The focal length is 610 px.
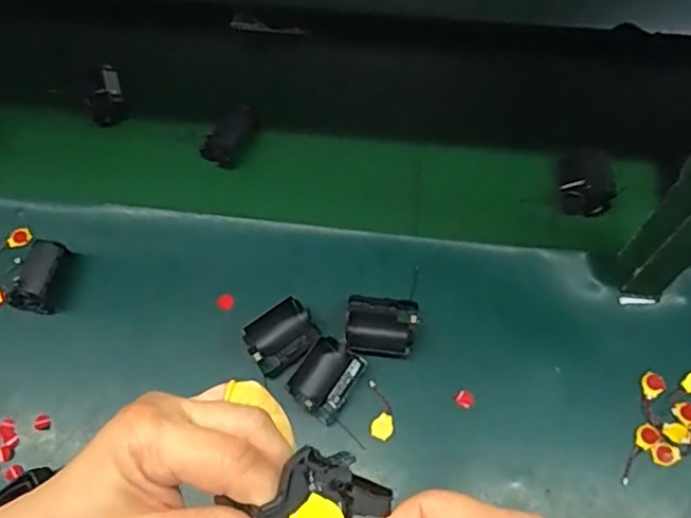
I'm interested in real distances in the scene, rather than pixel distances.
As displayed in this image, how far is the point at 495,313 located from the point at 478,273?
0.045m

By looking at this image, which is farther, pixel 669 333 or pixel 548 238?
pixel 548 238

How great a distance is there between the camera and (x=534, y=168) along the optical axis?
70.7cm

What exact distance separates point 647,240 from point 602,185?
0.118 m

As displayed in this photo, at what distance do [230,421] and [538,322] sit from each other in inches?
17.86

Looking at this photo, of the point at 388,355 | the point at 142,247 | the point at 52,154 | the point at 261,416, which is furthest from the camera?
the point at 52,154

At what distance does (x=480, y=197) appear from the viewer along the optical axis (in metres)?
0.723

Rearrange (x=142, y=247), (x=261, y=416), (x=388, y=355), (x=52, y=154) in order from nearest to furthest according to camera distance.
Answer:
1. (x=261, y=416)
2. (x=388, y=355)
3. (x=142, y=247)
4. (x=52, y=154)

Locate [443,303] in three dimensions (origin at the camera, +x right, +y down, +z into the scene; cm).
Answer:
(10.3, 4.7, 64.3)

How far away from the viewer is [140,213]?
69.1cm

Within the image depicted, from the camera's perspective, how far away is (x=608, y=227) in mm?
697

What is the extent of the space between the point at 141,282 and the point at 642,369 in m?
0.531

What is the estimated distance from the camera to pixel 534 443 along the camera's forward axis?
1.897 ft

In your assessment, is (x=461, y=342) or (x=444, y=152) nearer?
(x=461, y=342)

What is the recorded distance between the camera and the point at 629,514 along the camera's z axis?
0.555m

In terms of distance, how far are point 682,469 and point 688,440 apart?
0.028 metres

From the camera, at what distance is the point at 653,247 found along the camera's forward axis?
22.16 inches

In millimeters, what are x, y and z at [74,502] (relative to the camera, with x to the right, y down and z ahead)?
(-101, 91, 228)

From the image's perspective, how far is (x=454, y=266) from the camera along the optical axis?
0.652 meters

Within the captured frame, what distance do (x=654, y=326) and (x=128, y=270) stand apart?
0.560 meters

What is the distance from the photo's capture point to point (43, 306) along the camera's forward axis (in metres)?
0.651

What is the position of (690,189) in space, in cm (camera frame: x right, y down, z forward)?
(28.4, -5.8, 50.7)
